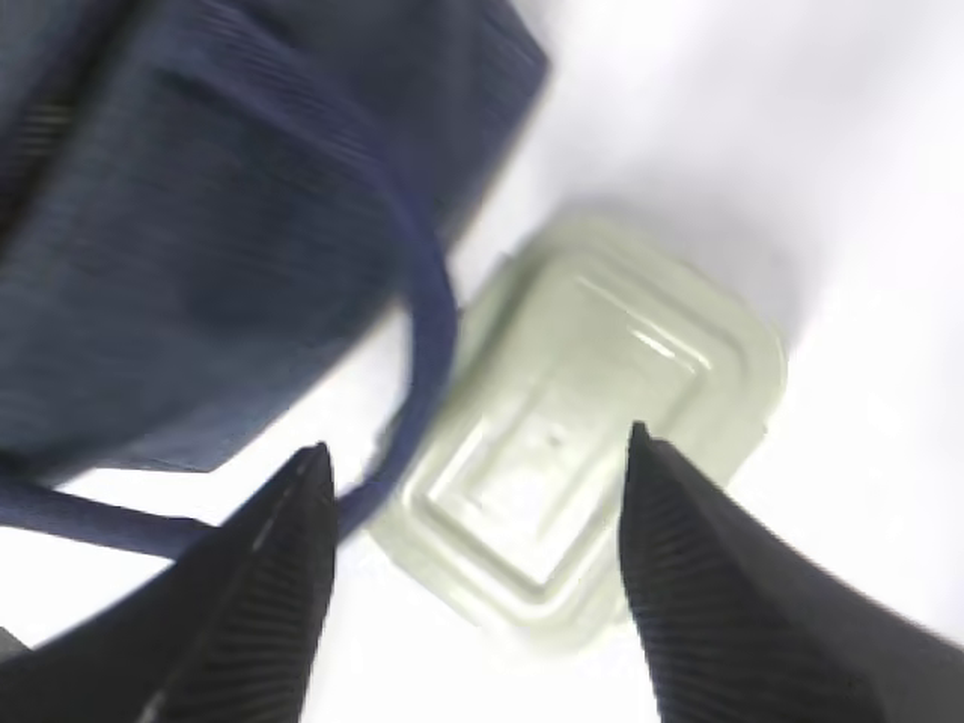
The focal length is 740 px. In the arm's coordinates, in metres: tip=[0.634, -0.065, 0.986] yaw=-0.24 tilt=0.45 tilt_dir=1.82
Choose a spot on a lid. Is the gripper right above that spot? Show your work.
Lid: pixel (588, 439)
Spot straight below the gripper: (558, 397)
Error right in the picture ≈ 0.010 m
Error up in the picture ≈ -0.014 m
Picture right, in the arm's axes = (cos(yaw), sin(yaw)) = (cos(-0.24), sin(-0.24)) = (0.971, -0.238)
Picture up, in the arm's axes = (-sin(yaw), cos(yaw)) = (0.238, 0.971)
Move = error right × picture right + error up × picture up = 0.010 × (0.971, -0.238) + (-0.014) × (0.238, 0.971) = (0.006, -0.016) m
Goal = tip + move = (0.634, -0.065) + (0.006, -0.016) = (0.640, -0.081) m
Length of the move = √(0.006² + (-0.016)²) = 0.017 m
Lined up (within 0.02 m)? 0.017 < 0.02, so yes
